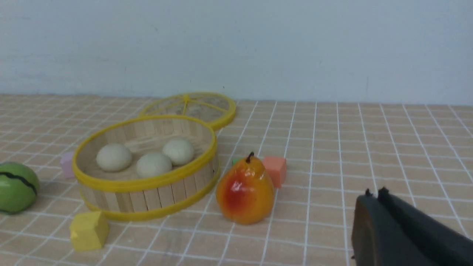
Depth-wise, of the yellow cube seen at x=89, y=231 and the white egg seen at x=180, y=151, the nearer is the yellow cube.
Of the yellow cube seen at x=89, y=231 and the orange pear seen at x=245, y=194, the yellow cube is less tall.
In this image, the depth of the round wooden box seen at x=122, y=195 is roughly 46 cm.
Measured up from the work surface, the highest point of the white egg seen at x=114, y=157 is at 7 cm.
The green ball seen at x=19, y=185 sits 48 cm from the camera.
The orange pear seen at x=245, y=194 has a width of 8 cm.
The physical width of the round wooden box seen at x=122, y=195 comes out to 20 cm.
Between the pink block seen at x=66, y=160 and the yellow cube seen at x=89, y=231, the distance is 23 cm.
